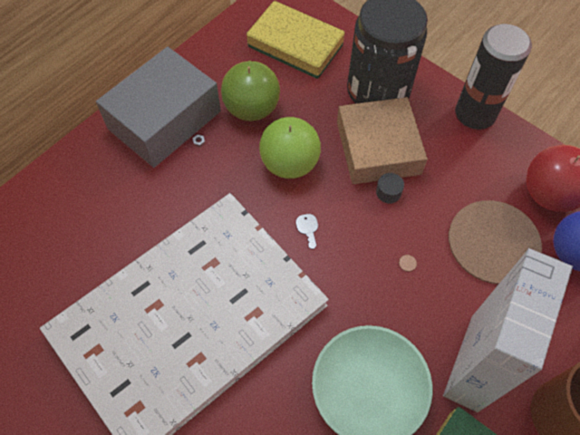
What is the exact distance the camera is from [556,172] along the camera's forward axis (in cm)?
67.6

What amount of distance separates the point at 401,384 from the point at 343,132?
30.0 centimetres

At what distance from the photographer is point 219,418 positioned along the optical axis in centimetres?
61.7

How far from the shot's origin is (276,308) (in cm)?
64.9

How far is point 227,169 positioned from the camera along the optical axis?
29.60 inches

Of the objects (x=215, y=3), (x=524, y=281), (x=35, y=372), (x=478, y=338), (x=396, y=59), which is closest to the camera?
(x=524, y=281)

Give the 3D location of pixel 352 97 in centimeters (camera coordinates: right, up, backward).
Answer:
(8.0, 15.2, -78.7)

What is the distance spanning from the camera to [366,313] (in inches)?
26.32

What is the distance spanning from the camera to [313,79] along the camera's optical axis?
2.680 ft

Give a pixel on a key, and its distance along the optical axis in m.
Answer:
(307, 227), 0.712 m

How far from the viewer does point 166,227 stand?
71.5 centimetres

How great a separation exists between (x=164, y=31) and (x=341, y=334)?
2.020 ft

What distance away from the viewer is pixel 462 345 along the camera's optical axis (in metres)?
0.644

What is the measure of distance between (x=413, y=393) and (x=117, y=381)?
11.60 inches

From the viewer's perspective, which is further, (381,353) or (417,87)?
(417,87)

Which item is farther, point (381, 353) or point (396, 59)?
point (396, 59)

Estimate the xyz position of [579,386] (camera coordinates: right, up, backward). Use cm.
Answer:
(29.4, -17.2, -63.0)

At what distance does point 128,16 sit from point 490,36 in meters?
0.528
